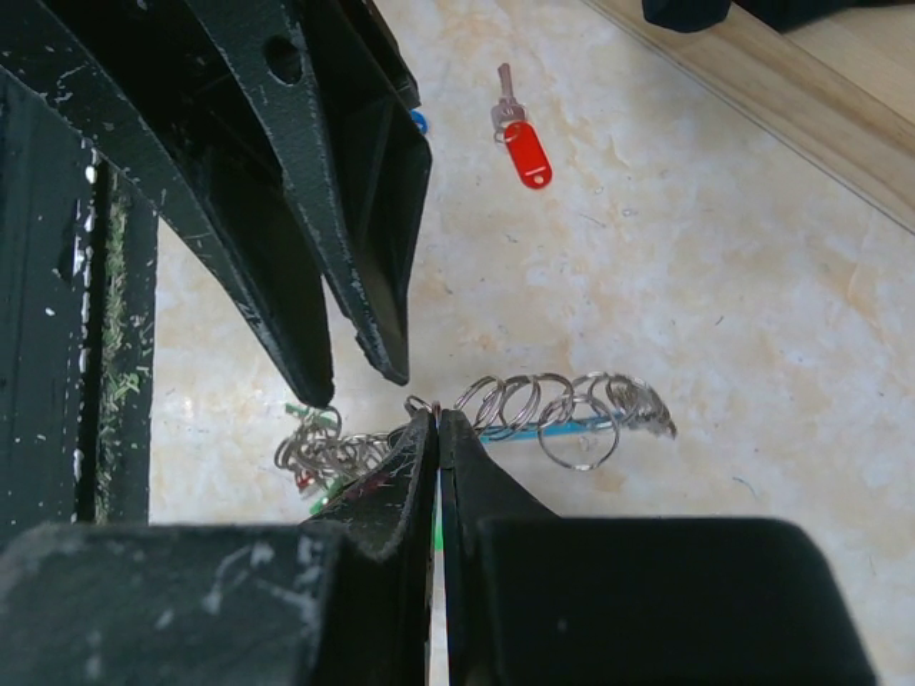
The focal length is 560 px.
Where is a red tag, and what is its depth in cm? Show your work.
Position in the image: (522, 142)
Edge pixels: (514, 123), (542, 187)
Size in pixels = √((542 − 514)² + (187 − 123)²) = 70 px
Real size ≈ 4.9 cm
Distance = focal length × real size / size in pixels = 560 × 4.9 / 70 = 39.2 cm
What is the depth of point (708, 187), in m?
0.375
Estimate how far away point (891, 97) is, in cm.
38.2
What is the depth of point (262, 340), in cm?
14.6
